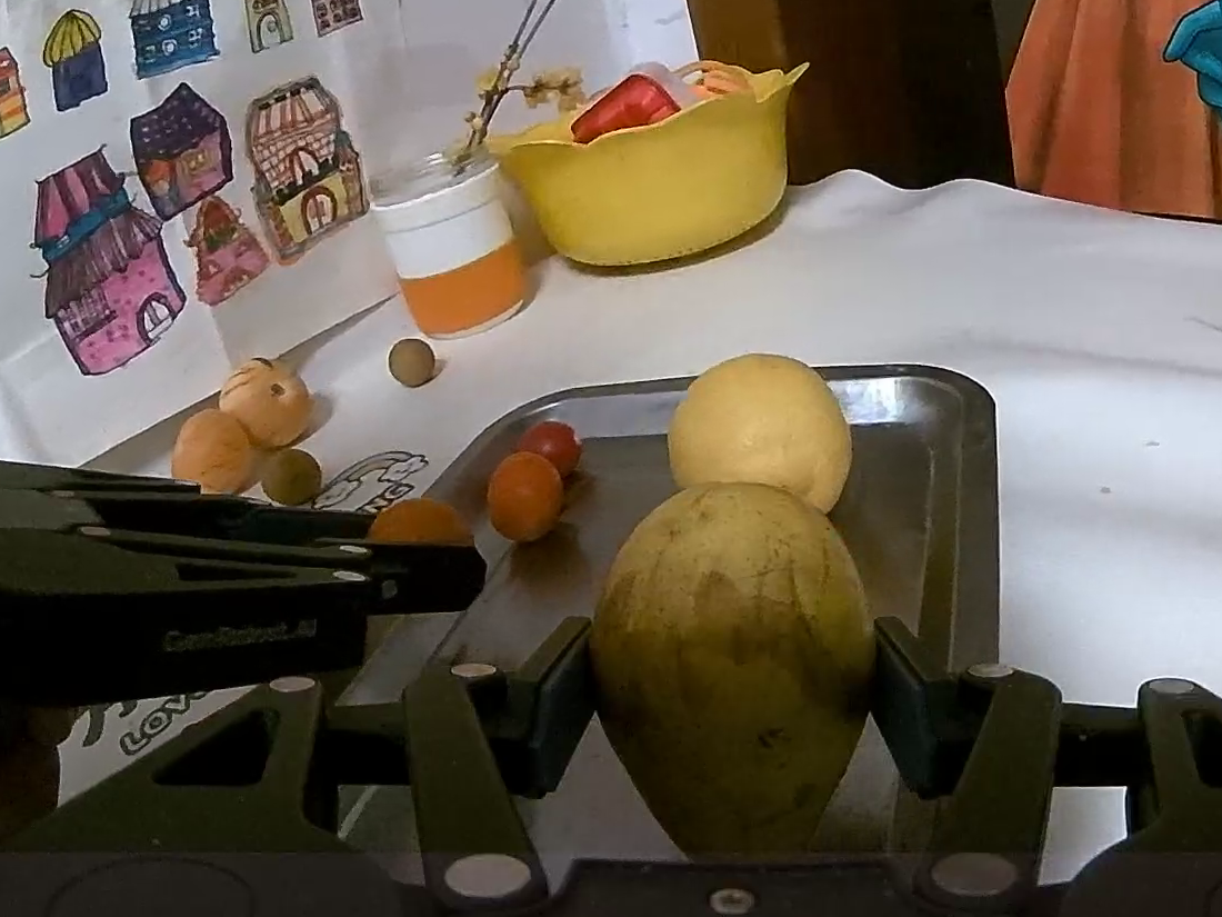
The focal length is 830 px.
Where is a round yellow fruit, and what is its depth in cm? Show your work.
Location: (757, 419)
Edges: (676, 412), (851, 443)
Size in pixels = √((851 − 676)² + (443 − 412)²) = 178 px
Physical size ≈ 5.3 cm
Distance = focal length × physical size / size in pixels = 830 × 5.3 / 178 = 24.7 cm
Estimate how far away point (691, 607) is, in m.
0.118
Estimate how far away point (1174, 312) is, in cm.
34.3
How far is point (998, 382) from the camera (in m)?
0.308
